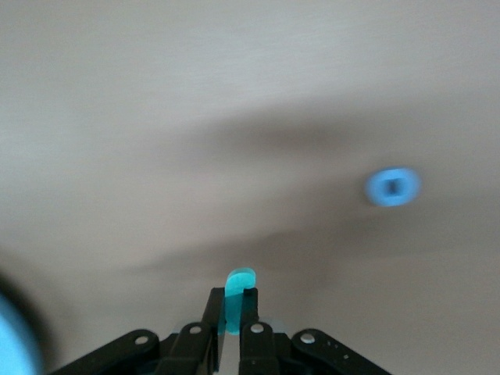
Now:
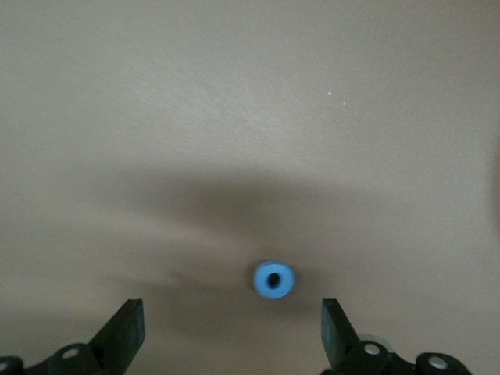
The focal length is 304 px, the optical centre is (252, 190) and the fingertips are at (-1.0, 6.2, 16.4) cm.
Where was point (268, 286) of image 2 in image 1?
[389, 194]
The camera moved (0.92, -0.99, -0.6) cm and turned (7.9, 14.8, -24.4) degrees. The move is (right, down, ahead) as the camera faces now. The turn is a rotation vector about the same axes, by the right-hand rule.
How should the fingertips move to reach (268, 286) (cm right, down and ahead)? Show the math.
Same point in image 1: (389, 194)
Lens distortion: small, but the shift is too small to rely on once the turn is undone
Depth ~ 20.1 cm
Right of the camera = (x - centre x) * depth / focal length = (268 - 252) * 20.1 / 304 = 1.1 cm
Down from the camera = (y - centre y) * depth / focal length = (286 - 190) * 20.1 / 304 = 6.3 cm
Offset = (right, down, depth) - fingertips = (1.1, 6.3, 20.1) - (-1.0, 6.2, 16.4) = (2.1, 0.1, 3.7) cm
Between the fingers? no
